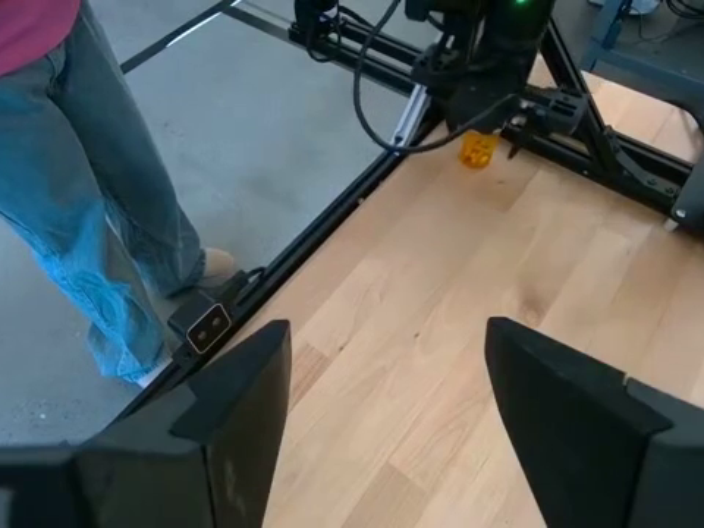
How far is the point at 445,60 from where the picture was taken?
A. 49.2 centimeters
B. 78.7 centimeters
A
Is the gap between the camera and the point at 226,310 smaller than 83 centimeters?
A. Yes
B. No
A
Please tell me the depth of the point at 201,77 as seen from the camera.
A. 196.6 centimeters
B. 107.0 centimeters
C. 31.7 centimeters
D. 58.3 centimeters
A
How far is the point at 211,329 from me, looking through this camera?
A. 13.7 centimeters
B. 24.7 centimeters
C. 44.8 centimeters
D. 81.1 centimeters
C
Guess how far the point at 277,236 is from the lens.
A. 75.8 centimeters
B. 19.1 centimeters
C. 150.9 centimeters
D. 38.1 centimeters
C
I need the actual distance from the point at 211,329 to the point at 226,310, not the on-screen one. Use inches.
0.9 inches
